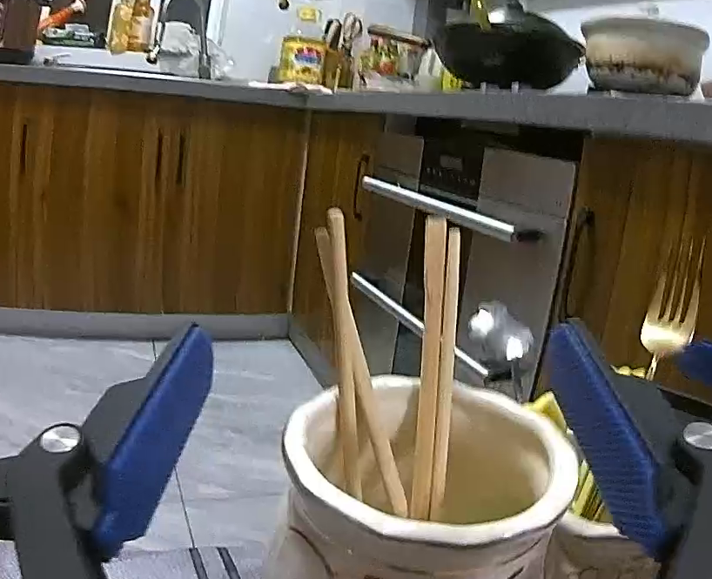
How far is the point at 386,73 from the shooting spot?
1.754 m

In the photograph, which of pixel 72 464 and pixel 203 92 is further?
pixel 203 92

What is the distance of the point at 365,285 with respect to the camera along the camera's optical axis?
1.092 meters

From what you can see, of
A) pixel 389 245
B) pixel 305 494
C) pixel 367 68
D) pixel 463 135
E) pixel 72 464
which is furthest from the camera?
pixel 367 68

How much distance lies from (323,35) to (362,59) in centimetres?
19.5

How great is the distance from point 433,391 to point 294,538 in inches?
2.70

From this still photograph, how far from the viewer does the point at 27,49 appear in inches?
50.21

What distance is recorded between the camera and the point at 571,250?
63.1 centimetres

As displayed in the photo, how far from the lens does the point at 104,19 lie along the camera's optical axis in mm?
1742

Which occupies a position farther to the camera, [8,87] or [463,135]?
[8,87]

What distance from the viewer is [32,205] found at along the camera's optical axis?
1.282 m

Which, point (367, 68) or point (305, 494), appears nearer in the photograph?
point (305, 494)

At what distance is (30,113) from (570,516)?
1.500 metres

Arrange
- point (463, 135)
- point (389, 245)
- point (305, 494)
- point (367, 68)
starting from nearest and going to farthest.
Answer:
point (305, 494) < point (463, 135) < point (389, 245) < point (367, 68)

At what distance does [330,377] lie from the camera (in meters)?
1.431

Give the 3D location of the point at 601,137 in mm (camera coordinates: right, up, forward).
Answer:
(297, 175, 578)

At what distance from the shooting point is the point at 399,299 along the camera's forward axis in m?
1.055

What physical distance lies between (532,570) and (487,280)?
2.283 ft

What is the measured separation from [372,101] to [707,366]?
1008 millimetres

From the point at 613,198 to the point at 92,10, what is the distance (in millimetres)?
2011

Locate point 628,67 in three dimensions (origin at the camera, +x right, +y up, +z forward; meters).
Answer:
(0.448, 0.347, 0.738)

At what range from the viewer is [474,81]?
1125mm

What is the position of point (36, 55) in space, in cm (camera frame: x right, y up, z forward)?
(-117.2, 78.4, 154.5)
